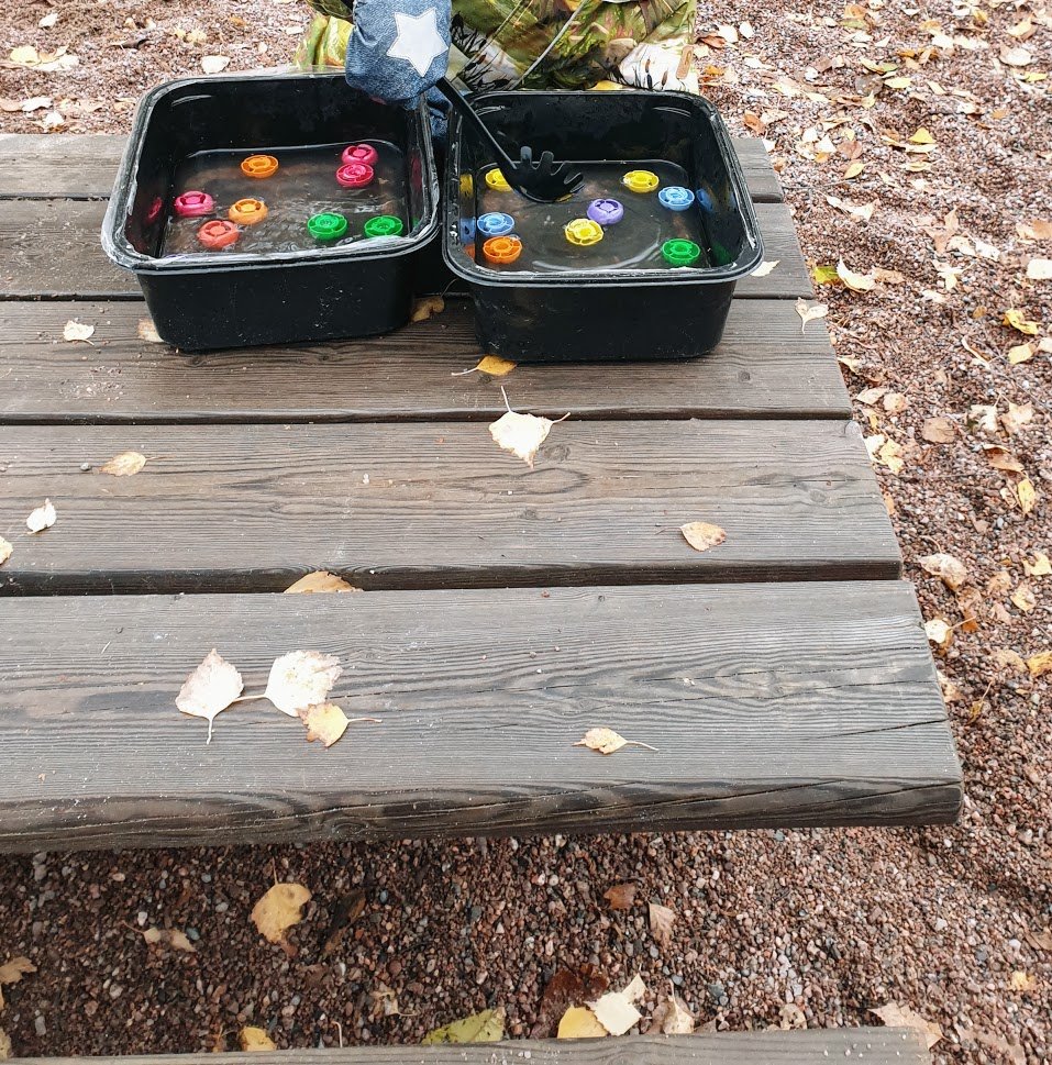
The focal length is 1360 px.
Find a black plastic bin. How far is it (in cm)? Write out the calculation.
Location: (270, 275)
Opposite edges: (115, 192), (432, 239)
Span in the image = √((432 − 115)² + (239 − 192)²) = 320 px
Real span ≈ 24.8 cm
Distance = focal length × real span ÷ span in the image = 1360 × 24.8 ÷ 320 = 105.4 cm
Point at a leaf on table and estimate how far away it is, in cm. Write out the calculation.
Location: (210, 689)
Opposite edges: (194, 717), (226, 661)
Span in the image = √((226 − 194)² + (717 − 661)²) = 64 px
Real span ≈ 4.1 cm
Distance = focal length × real span ÷ span in the image = 1360 × 4.1 ÷ 64 = 87.1 cm
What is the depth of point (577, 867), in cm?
114.2
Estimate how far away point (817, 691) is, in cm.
86.0
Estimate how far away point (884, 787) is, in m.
0.83
